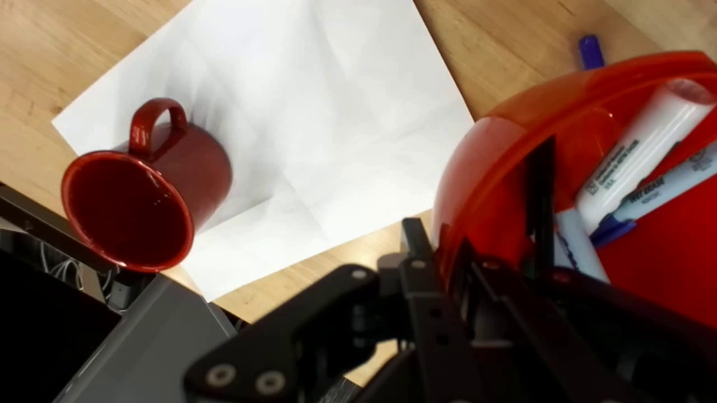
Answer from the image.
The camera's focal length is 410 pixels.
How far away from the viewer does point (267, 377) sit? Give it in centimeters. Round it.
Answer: 8 centimeters from the camera.
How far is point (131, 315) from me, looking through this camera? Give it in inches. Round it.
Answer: Roughly 43 inches from the viewpoint.
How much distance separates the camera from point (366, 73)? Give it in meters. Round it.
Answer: Its depth is about 0.28 meters.
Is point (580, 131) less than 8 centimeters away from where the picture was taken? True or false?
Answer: false
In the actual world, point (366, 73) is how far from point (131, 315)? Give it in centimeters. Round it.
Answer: My estimate is 110 centimeters.
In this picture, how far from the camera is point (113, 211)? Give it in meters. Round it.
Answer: Around 0.30 meters.
